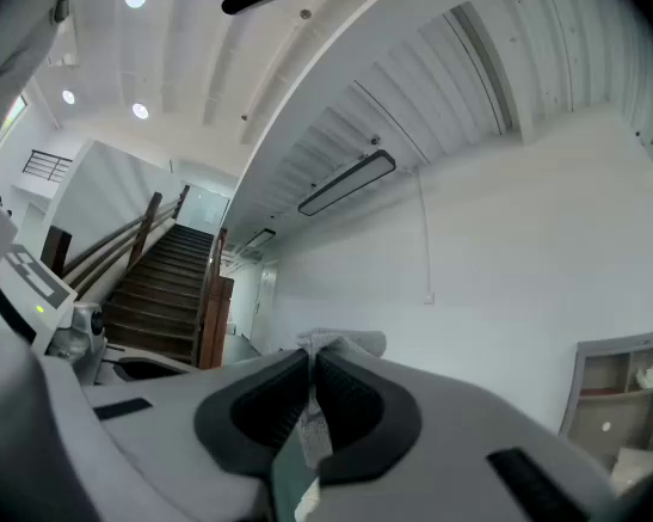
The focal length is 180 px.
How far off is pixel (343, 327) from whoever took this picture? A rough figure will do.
Approximately 2.0m.
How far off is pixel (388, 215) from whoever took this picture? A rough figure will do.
Approximately 1.8m.
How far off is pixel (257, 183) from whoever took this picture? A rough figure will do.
Approximately 2.0m.
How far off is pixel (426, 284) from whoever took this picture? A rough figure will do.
Approximately 1.3m.
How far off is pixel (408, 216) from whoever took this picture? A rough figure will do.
Approximately 1.6m.
